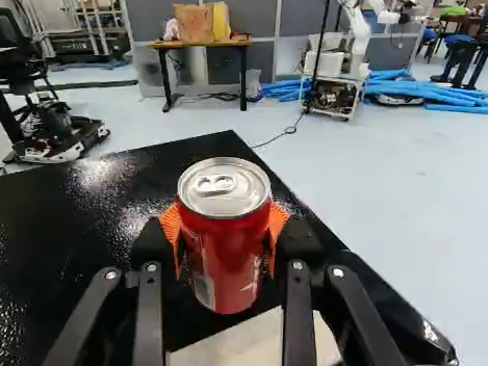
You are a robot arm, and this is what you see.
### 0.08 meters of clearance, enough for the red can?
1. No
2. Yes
2.

